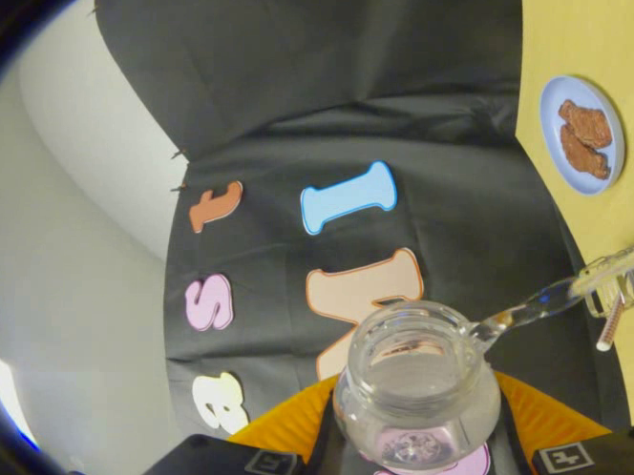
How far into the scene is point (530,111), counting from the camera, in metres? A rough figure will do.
0.53 metres

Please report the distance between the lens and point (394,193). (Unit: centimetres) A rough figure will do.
85 centimetres

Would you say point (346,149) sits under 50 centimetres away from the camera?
no

